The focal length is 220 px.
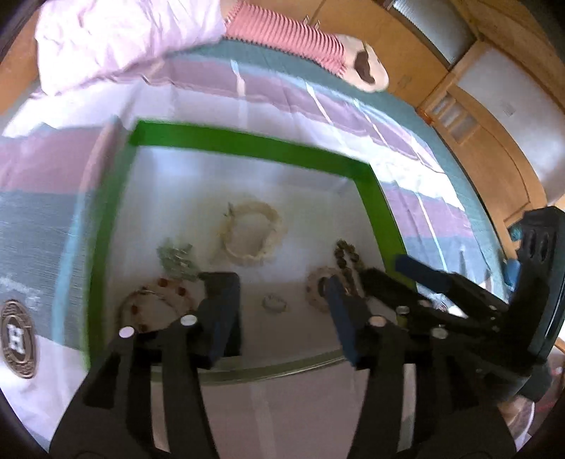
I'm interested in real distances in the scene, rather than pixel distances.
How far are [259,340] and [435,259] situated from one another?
0.38m

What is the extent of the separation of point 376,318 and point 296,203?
208 mm

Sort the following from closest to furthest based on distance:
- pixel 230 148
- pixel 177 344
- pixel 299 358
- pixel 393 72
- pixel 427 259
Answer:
pixel 177 344
pixel 299 358
pixel 230 148
pixel 427 259
pixel 393 72

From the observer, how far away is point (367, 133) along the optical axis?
490 millimetres

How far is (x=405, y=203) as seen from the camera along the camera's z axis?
384 mm

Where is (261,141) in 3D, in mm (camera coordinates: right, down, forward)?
(-21, -84, 207)

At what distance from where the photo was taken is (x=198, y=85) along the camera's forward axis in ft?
1.08

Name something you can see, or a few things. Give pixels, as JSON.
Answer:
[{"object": "cream beaded bracelet", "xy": [253, 233]}, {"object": "thin band", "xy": [155, 300]}, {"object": "tan beaded circlet", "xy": [320, 288]}]

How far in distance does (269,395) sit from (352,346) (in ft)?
0.47

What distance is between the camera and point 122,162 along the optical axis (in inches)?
5.49

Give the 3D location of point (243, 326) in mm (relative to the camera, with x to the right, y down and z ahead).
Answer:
(-35, 91, 177)

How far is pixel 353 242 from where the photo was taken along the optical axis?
278 mm

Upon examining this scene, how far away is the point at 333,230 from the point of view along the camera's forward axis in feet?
0.91

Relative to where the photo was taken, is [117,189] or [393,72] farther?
[393,72]

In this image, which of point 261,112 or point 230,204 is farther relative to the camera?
point 261,112

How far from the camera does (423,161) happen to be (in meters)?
0.61

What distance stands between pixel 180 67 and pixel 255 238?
1.411ft

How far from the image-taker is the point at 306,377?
0.561ft
